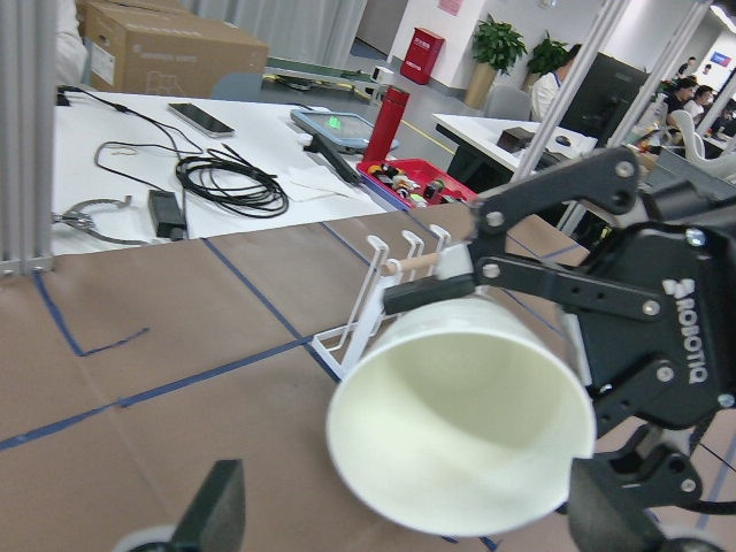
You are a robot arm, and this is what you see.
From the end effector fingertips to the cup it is 7.7 centimeters.
